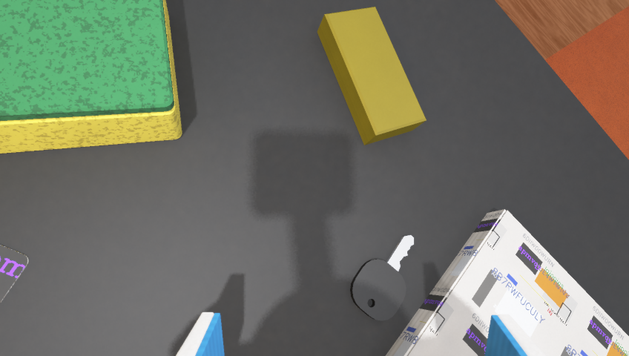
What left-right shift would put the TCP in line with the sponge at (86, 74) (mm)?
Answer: Left: 96 millimeters
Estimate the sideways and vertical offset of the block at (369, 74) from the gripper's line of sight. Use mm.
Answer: Right: 15 millimeters and up: 81 millimeters
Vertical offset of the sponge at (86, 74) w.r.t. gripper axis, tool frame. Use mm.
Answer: Up: 80 millimeters
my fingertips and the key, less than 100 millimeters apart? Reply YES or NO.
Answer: YES
